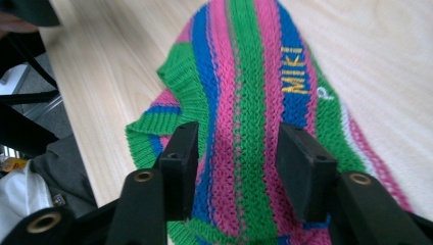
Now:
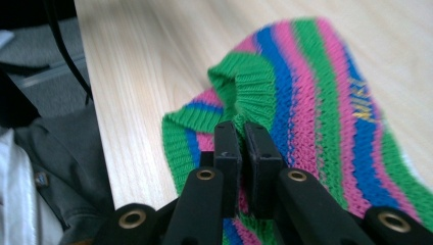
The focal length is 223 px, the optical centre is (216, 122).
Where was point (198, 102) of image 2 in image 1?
[156, 106]
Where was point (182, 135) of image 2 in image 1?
[146, 142]
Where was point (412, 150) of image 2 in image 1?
[375, 105]
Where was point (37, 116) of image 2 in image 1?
[54, 140]
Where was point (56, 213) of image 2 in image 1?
hidden
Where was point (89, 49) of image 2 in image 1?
[59, 76]
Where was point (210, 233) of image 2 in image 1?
on the gripper
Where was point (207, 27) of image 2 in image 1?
[159, 22]
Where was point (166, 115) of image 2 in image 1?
[127, 127]
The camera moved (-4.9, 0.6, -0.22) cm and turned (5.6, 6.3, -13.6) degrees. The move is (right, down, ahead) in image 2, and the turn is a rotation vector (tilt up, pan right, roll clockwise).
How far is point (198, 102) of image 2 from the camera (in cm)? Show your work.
Match in image 1: (156, 106)
Lens distortion: small
Corrected for the turn = (156, 106) rotated by (-5.6, -6.3, 13.6) degrees = (133, 110)
Shift in x = 133 - 198 = -65 px
Pixels from centre = 133 - 216 = -83 px
Depth = (focal length × move right - pixels from centre × move ahead) / shift = (223 × (-4.9) - (-83) × (-0.22)) / (-65) = (-1092.7 - 18.26) / (-65) = -1110.96 / (-65) = 17.1 cm
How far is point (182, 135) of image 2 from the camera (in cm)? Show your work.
Match in image 1: (146, 142)
Lens distortion: small
Corrected for the turn = (146, 142) rotated by (-5.6, -6.3, 13.6) degrees = (112, 144)
Shift in x = 112 - 182 = -70 px
Pixels from centre = 112 - 216 = -104 px
Depth = (focal length × move right - pixels from centre × move ahead) / shift = (223 × (-4.9) - (-104) × (-0.22)) / (-70) = (-1092.7 - 22.88) / (-70) = -1115.58 / (-70) = 15.9 cm
